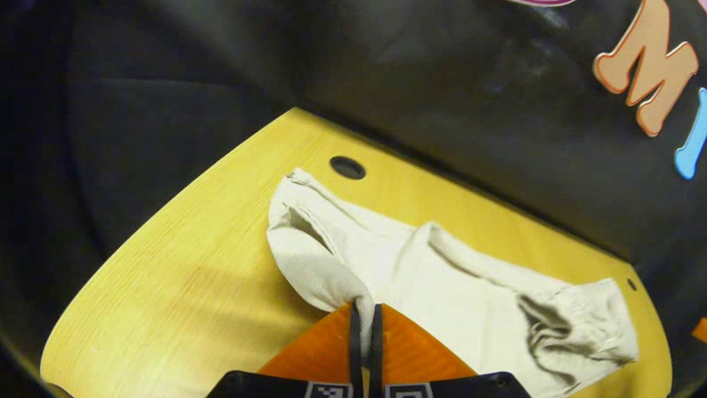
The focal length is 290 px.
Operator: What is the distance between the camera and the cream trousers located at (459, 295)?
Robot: 25.9 cm
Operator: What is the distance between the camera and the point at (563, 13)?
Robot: 22.6 cm
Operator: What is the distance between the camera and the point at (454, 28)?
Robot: 29.9 cm
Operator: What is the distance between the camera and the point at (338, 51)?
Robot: 36.2 cm
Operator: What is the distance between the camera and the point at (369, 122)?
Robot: 44.4 cm
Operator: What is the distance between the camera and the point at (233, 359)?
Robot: 15.4 cm
